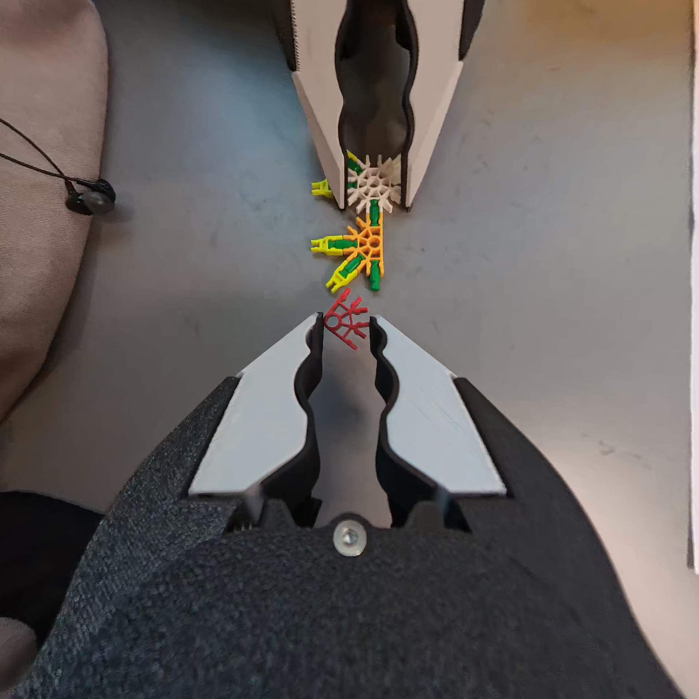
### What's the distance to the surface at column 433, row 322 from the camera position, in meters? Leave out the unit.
0.172

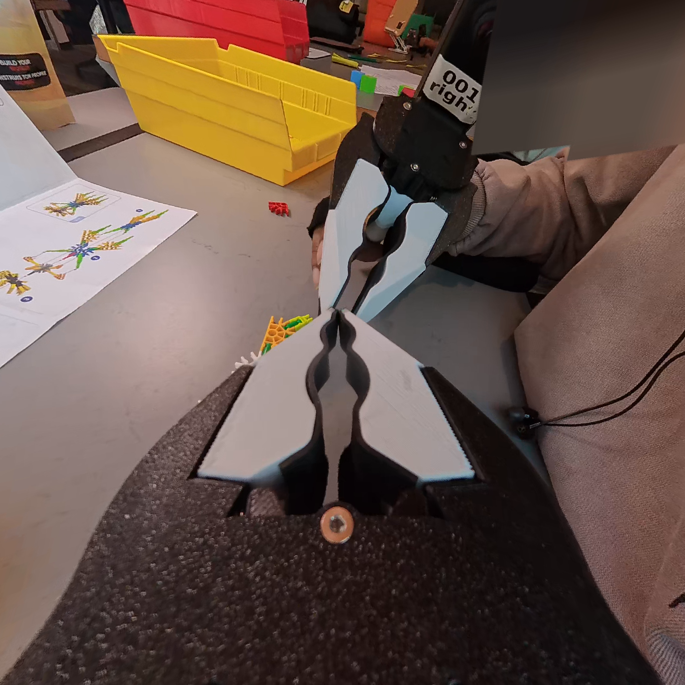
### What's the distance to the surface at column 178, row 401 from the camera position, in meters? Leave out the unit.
0.189

